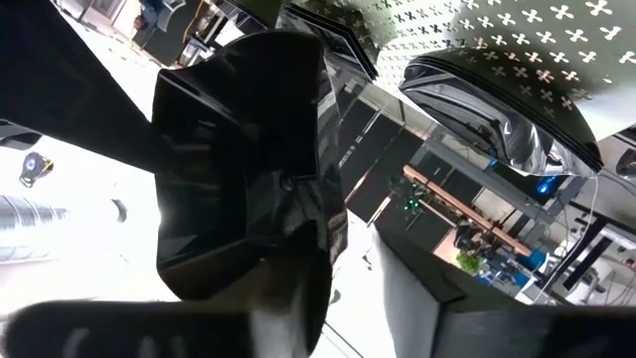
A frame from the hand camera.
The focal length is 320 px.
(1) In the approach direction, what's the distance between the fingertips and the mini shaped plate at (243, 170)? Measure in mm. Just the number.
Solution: 26
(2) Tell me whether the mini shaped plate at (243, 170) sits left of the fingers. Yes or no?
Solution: yes
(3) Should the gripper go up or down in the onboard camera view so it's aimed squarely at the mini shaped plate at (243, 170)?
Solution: up
